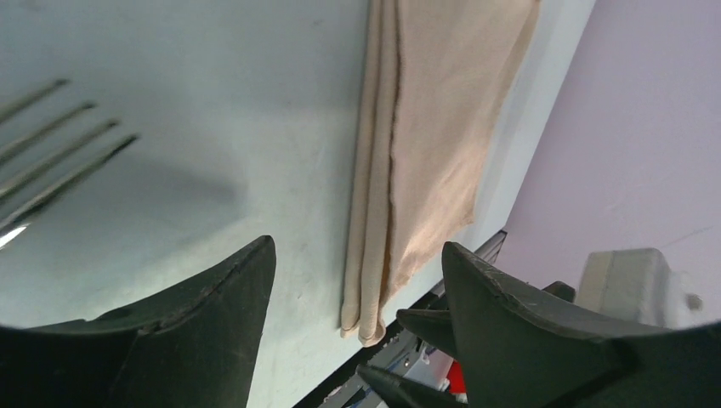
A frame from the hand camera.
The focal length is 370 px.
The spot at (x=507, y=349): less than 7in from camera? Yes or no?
Yes.

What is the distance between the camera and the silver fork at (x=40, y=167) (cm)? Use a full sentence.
The silver fork at (x=40, y=167) appears at a camera distance of 9.3cm.

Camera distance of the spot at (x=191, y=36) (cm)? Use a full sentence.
The spot at (x=191, y=36) lies at roughly 11.0cm from the camera.

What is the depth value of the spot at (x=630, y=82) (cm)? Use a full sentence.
The spot at (x=630, y=82) is at a depth of 64.4cm.

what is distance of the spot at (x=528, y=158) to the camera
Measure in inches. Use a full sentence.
The camera is separated from the spot at (x=528, y=158) by 27.3in.

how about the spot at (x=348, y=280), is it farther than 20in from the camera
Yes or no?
No.

